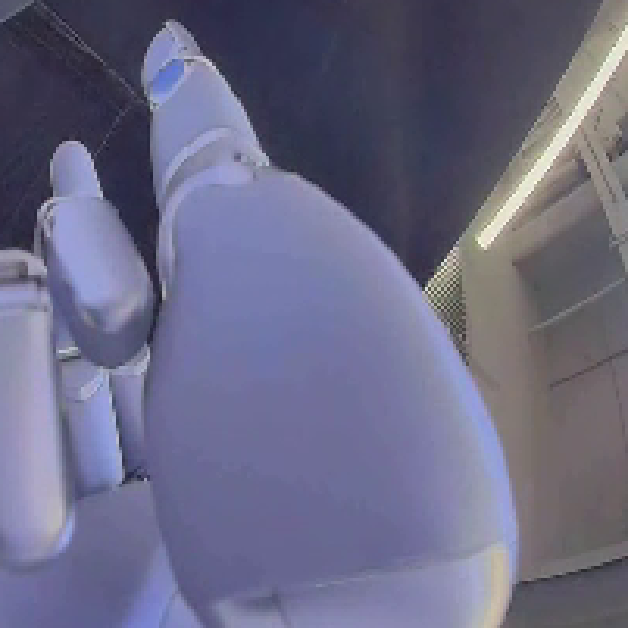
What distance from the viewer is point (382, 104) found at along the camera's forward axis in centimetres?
98.2

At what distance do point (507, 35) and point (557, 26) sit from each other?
0.450 ft

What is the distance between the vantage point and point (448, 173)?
44.14 inches

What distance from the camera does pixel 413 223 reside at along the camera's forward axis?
48.01 inches

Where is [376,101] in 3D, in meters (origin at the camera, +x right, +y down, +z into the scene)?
(0.165, -0.401, 0.975)

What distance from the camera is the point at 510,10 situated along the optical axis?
0.83 meters

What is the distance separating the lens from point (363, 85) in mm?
947

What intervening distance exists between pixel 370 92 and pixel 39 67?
0.77 metres

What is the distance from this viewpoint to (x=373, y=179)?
3.628 ft

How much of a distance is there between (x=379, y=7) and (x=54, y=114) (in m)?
0.73

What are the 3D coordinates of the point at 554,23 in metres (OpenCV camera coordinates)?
(0.608, -0.506, 0.849)

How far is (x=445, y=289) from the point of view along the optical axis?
6.399 ft

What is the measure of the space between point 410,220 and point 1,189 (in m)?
1.04

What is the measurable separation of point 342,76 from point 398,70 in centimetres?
13.5

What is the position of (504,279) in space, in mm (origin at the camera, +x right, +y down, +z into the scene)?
(1151, -130, 2473)

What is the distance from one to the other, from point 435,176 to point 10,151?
1.04 metres

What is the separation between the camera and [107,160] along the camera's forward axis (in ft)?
2.55

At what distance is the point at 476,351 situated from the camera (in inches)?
76.40
